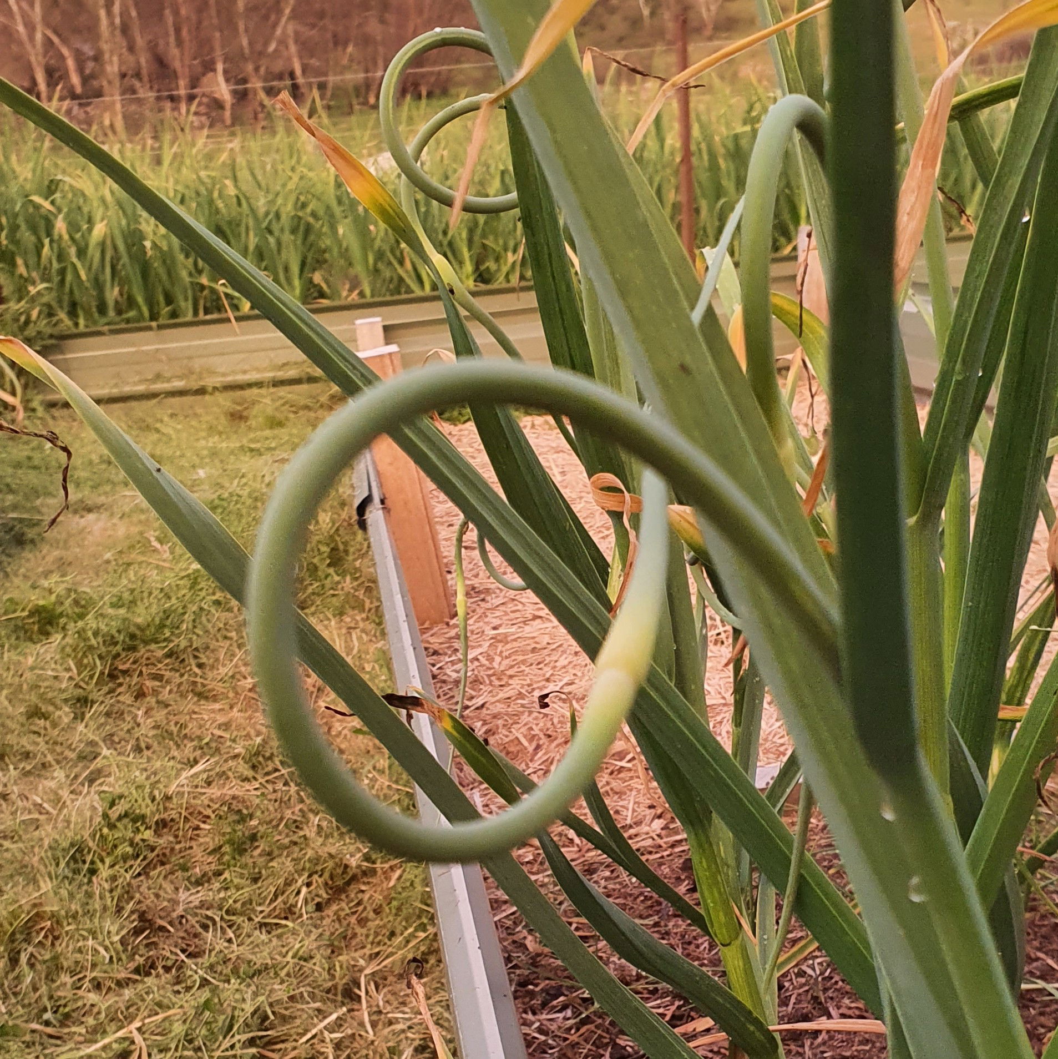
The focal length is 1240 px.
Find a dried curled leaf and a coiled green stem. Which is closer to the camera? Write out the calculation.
Dried curled leaf: at (355, 176), depth ≈ 44.5 cm
Coiled green stem: at (616, 645), depth ≈ 25.6 cm
Depths: 25.6 < 44.5
Answer: coiled green stem
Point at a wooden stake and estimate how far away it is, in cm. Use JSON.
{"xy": [406, 499], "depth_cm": 127.5}
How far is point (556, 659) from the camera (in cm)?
119.5
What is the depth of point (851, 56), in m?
0.252
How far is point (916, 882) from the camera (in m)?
0.305
